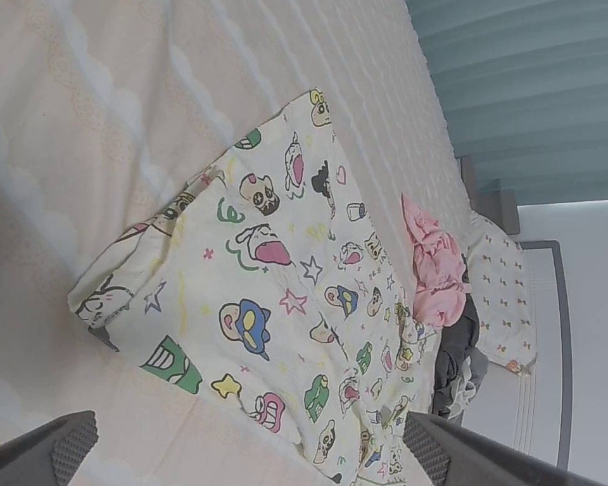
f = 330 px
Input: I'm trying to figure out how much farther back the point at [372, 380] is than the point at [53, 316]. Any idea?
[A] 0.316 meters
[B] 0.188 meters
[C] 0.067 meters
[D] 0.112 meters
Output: A
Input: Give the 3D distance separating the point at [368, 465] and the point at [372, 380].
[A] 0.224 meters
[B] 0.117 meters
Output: B
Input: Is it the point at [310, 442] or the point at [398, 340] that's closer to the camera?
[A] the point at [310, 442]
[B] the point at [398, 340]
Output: A
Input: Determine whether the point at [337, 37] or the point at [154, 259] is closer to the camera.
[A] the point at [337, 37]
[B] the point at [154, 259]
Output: B
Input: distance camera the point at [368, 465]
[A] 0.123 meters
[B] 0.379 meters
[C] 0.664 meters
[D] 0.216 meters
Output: B
